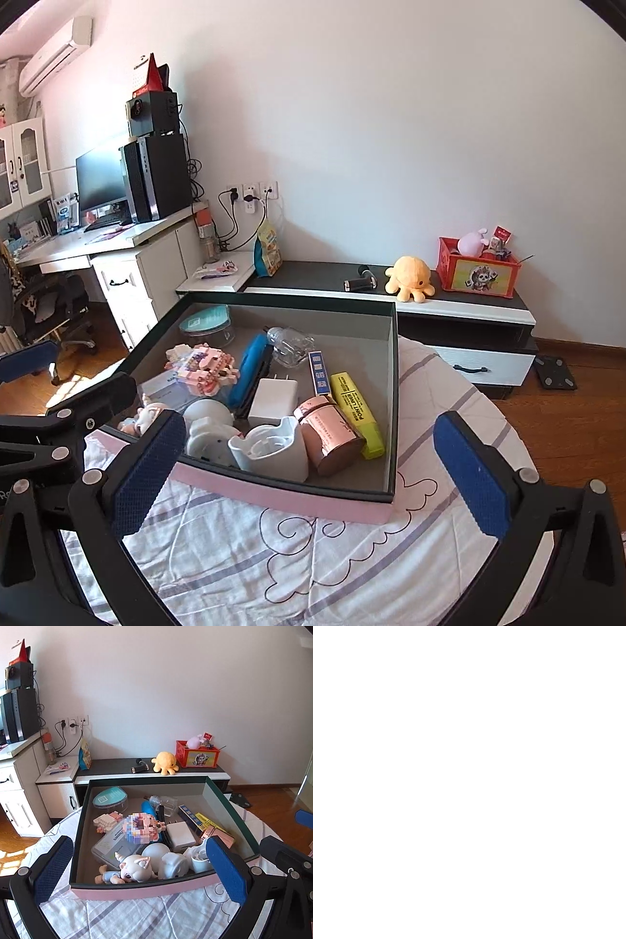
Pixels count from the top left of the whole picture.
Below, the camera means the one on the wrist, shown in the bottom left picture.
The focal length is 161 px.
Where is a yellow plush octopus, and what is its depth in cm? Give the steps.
Position in the image: (165, 764)
Endpoints: (153, 766), (176, 761)
Size in the image = √((176 - 153)² + (766 - 761)²) = 24 px
Real size ≈ 16.9 cm
Distance from the camera = focal length × real size / size in the image = 161 × 16.9 / 24 = 113.4 cm
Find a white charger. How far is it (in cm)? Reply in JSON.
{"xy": [180, 833], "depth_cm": 26.3}
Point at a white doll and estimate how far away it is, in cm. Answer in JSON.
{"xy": [134, 869], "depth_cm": 17.5}
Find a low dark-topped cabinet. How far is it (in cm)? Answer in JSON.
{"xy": [115, 767], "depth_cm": 121.5}
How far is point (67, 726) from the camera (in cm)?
114.7
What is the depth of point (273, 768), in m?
1.591
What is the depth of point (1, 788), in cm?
78.6
